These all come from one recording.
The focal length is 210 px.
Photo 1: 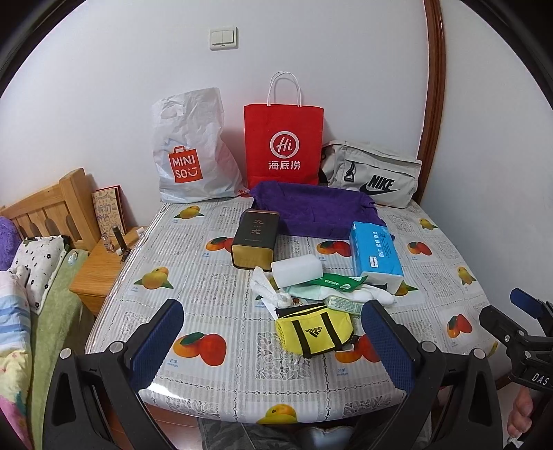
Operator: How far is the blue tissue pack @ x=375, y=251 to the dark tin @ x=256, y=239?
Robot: ~228mm
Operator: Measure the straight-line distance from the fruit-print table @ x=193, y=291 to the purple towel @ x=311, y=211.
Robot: ~364mm
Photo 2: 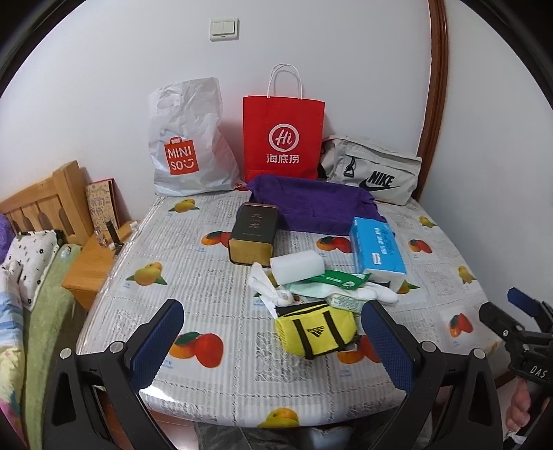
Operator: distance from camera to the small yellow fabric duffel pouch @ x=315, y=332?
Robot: ~274mm
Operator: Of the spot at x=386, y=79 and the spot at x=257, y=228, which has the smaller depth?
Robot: the spot at x=257, y=228
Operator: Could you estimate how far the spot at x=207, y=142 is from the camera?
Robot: ~465mm
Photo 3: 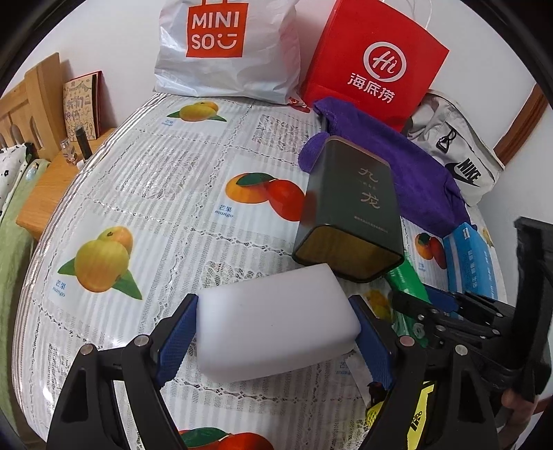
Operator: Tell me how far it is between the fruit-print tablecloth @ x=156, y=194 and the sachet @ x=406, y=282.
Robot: ~257mm
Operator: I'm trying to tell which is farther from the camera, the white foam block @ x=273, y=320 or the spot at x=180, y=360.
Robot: the white foam block @ x=273, y=320
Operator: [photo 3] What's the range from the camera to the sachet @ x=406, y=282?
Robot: ~173mm
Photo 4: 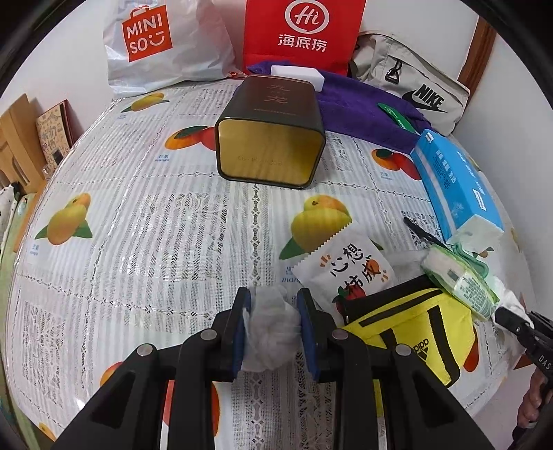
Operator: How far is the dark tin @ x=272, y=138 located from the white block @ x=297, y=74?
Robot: ~225mm
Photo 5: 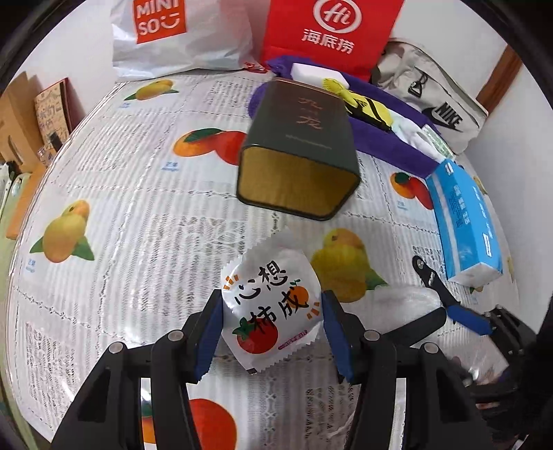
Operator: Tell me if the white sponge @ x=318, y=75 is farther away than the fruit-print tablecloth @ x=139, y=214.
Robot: yes
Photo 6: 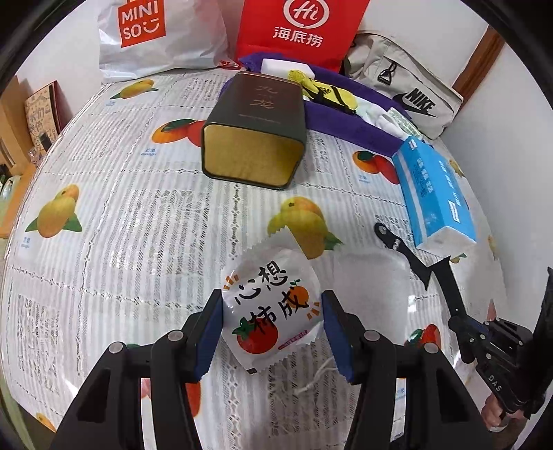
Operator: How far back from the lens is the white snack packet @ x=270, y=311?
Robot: ~106mm
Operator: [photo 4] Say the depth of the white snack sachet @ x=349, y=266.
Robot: ~138mm
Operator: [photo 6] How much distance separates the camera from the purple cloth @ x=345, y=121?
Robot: ~236mm
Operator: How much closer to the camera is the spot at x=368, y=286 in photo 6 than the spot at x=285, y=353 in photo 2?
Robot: 94mm
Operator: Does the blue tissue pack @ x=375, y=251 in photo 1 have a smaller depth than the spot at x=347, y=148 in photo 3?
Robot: no
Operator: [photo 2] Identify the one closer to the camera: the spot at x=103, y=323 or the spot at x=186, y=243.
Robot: the spot at x=103, y=323
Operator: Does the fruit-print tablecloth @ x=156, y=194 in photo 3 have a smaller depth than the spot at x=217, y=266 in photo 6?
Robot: no
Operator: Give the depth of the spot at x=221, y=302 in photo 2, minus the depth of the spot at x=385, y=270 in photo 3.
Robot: 163mm
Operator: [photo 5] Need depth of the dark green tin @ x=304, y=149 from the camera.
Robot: ~120mm
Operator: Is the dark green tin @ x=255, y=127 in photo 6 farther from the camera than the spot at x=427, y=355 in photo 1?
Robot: yes
